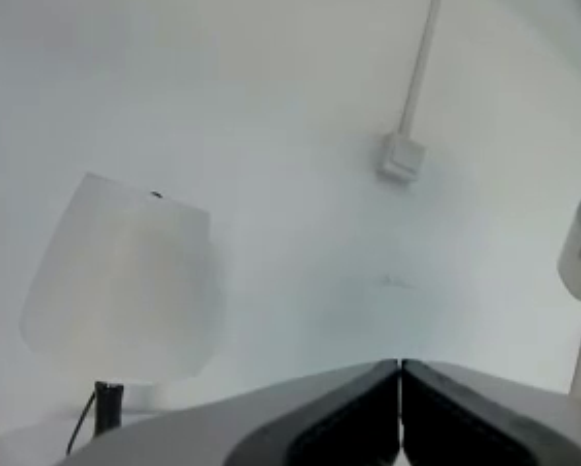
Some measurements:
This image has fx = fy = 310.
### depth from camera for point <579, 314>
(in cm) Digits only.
79.1

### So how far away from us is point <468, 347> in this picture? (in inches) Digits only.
27.1

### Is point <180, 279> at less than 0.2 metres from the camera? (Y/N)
N

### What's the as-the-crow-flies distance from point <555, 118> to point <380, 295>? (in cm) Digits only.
90.0

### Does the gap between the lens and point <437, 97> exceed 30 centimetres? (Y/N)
Y

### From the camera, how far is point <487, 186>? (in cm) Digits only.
70.3

